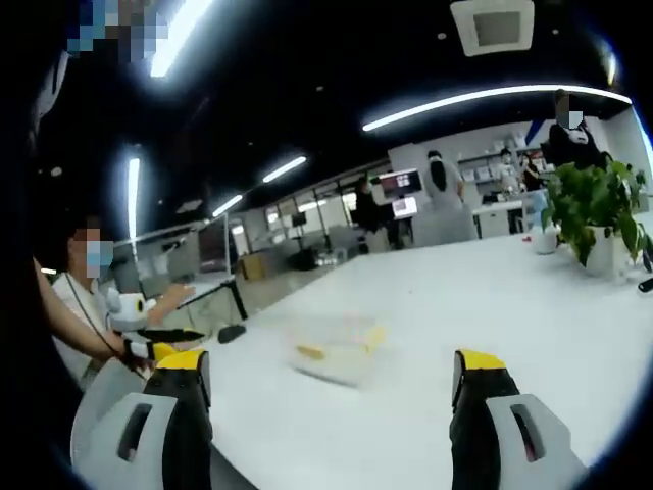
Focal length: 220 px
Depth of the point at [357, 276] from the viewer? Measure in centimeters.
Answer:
Roughly 93.1 centimeters from the viewpoint.
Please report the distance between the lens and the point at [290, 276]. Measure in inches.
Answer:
Close to 183.3 inches.
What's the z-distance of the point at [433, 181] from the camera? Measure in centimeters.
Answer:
The point at [433, 181] sits about 238.4 centimeters away.
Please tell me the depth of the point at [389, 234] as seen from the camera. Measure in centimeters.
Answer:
Roughly 371.2 centimeters from the viewpoint.
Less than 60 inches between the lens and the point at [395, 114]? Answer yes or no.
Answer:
no
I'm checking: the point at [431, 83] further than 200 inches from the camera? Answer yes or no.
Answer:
no
